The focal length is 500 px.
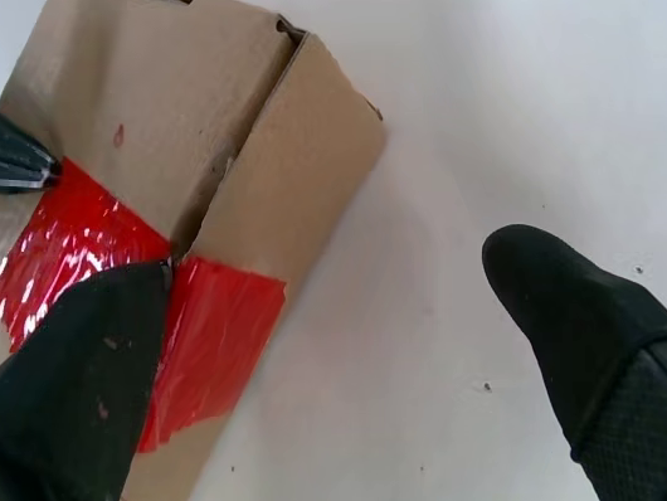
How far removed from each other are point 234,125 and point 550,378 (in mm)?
76

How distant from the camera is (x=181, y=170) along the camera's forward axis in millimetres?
107

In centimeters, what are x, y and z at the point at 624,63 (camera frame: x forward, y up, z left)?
(13.0, 5.0, -7.7)

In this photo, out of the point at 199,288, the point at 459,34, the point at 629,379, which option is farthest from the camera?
the point at 459,34

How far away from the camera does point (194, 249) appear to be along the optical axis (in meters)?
0.105

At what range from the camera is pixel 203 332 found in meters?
0.113

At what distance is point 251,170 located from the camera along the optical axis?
110 mm

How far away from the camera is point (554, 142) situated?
133mm

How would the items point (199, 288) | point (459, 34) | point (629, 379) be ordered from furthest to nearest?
point (459, 34), point (199, 288), point (629, 379)

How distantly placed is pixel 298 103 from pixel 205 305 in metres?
0.050

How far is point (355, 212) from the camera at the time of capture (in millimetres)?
156

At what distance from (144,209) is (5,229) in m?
0.057

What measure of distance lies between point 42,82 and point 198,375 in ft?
0.325

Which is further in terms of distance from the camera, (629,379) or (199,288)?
(199,288)

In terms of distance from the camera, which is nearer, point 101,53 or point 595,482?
point 595,482

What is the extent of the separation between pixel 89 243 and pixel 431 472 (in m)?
0.107

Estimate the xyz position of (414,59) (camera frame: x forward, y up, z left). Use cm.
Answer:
(15.4, 6.0, -2.6)

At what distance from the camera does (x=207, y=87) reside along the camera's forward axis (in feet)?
0.352

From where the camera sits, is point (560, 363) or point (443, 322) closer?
point (560, 363)

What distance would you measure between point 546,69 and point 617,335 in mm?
96

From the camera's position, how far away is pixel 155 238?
0.108 m

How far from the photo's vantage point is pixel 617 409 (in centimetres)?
6.7

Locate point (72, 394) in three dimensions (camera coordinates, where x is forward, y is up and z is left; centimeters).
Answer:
(6.2, -1.8, 3.3)
